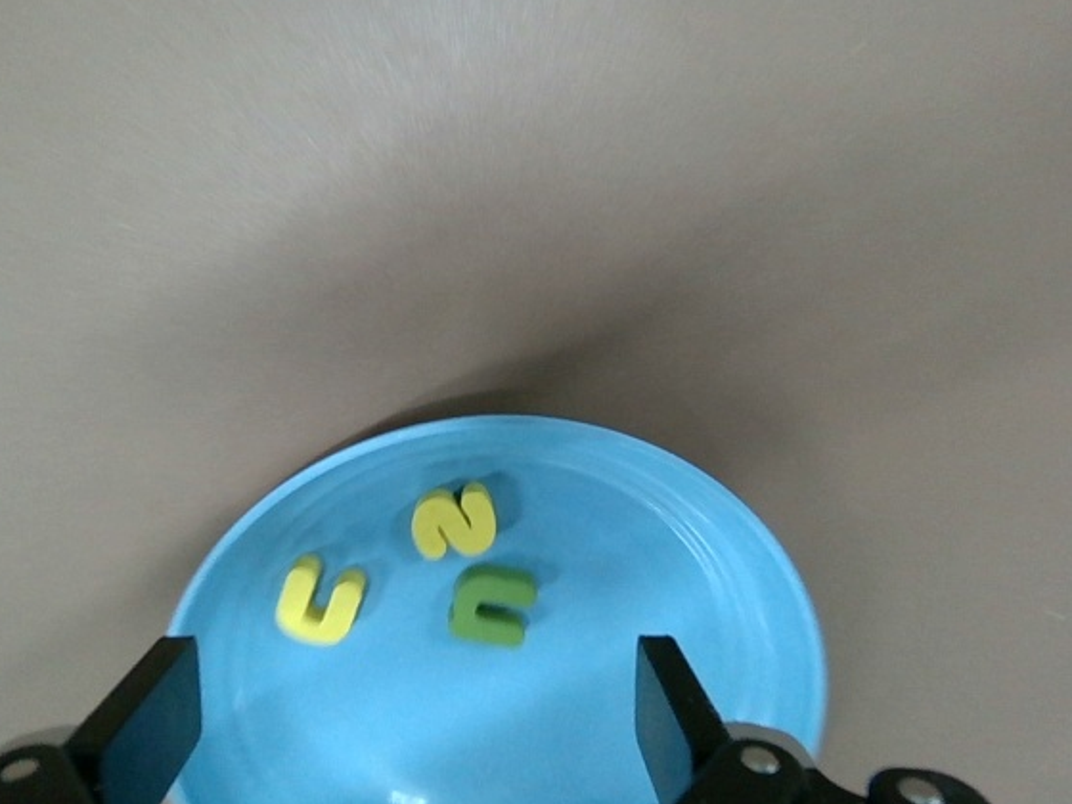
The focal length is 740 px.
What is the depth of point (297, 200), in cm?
20.3
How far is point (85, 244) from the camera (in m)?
0.203
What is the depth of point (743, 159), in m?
0.205
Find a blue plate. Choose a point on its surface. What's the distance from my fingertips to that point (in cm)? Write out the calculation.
Where the fingertips would meet: pixel (420, 650), depth ≈ 16.4 cm
Blue plate: pixel (399, 720), depth ≈ 24.2 cm
Ahead = object depth - fingertip depth = 24.2 - 16.4 = 7.8 cm
Right of the fingertips ≈ -1.2 cm
Down from the fingertips ≈ 5.3 cm
Distance = √(ahead² + right² + down²) = √(7.8² + (-1.2)² + 5.3²) = 9.5 cm
